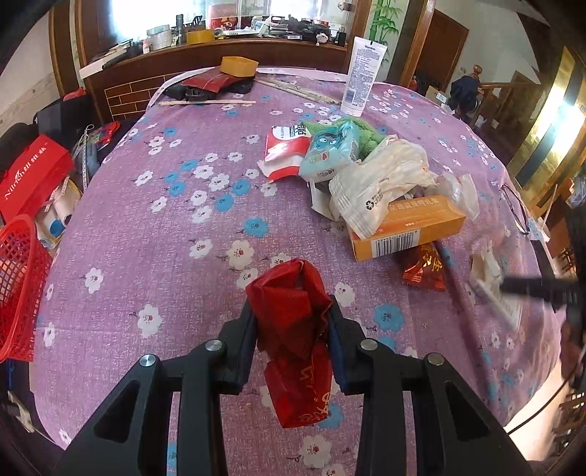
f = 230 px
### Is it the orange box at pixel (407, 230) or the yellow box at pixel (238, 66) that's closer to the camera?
The orange box is closer to the camera.

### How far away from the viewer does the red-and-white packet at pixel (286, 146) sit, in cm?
Close to 23.9 centimetres.

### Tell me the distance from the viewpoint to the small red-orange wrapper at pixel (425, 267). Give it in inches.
I'd estimate 6.4 inches.

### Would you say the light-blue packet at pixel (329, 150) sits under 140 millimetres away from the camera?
No

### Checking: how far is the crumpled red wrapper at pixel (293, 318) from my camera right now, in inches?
I'd estimate 3.8 inches.

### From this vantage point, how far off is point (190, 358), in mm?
It's about 68 millimetres away.

